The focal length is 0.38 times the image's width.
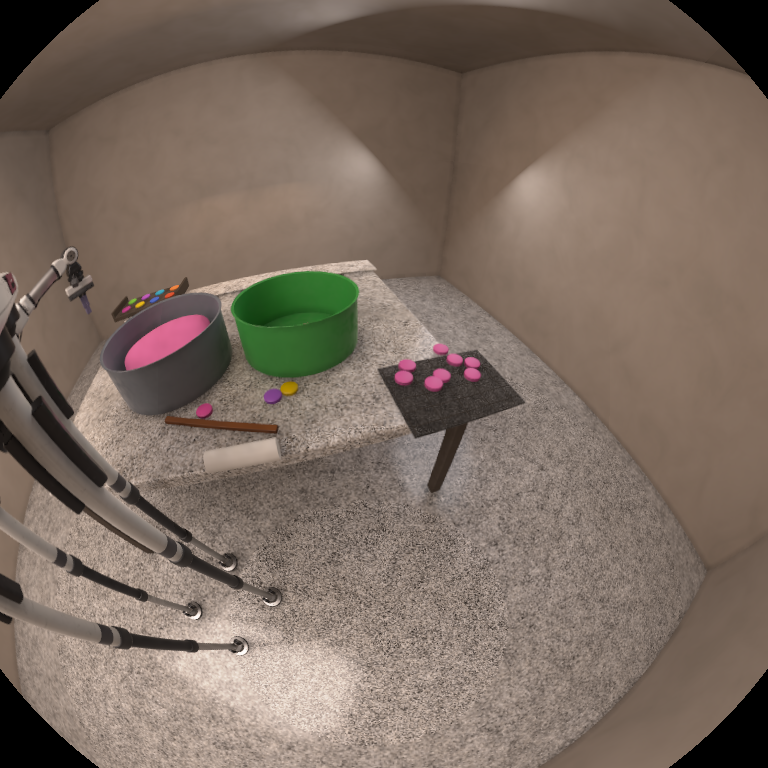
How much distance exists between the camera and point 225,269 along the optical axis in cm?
274.3

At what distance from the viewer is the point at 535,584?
1051mm

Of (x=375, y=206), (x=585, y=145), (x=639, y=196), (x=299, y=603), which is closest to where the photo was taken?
(x=299, y=603)

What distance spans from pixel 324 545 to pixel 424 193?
11.896ft

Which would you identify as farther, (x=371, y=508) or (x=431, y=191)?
(x=431, y=191)

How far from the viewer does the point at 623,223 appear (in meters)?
1.28

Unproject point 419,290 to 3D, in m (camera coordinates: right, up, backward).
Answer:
(0.434, 1.142, -3.377)

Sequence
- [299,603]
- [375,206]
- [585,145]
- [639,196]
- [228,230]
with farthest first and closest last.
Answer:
1. [375,206]
2. [228,230]
3. [585,145]
4. [639,196]
5. [299,603]

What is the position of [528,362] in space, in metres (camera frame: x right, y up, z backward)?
(1.318, 0.196, -2.400)

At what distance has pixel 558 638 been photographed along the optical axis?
81.0 centimetres

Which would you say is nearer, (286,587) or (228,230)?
(286,587)

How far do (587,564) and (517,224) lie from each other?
2775 millimetres

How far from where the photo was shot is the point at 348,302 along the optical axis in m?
1.24

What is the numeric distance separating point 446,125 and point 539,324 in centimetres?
259.7

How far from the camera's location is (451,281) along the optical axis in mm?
3593

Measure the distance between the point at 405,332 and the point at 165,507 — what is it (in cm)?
165.9

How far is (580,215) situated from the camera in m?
1.59

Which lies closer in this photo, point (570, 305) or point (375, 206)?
point (570, 305)

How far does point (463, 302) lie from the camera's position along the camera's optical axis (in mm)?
3210

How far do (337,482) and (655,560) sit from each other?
2119 millimetres

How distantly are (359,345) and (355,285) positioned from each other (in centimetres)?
25.1

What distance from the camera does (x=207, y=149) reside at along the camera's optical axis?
179.4cm

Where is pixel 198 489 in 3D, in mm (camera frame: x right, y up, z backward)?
(-1073, -610, -1350)
